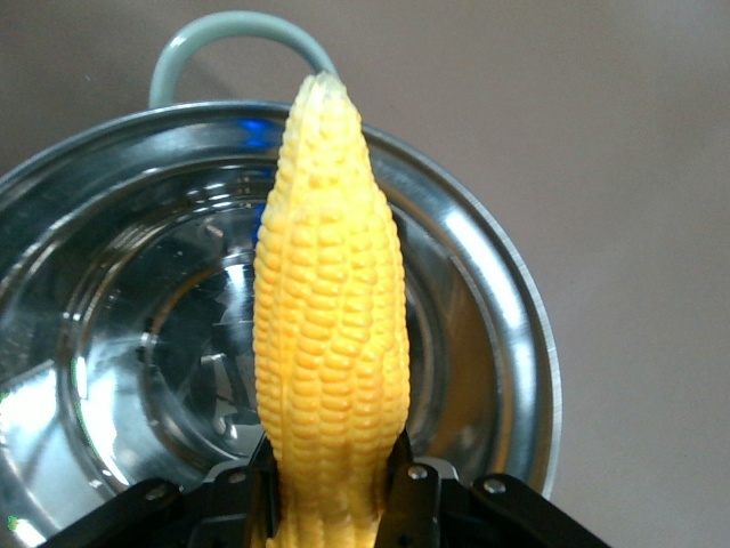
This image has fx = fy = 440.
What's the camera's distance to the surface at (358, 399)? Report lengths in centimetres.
11.8 centimetres
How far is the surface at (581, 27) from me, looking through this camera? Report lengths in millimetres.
311 millimetres
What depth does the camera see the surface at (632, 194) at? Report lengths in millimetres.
328 millimetres
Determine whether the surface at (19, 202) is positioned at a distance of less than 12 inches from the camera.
yes
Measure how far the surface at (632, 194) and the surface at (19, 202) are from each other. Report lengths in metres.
0.366 metres
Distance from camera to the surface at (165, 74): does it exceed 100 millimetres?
yes
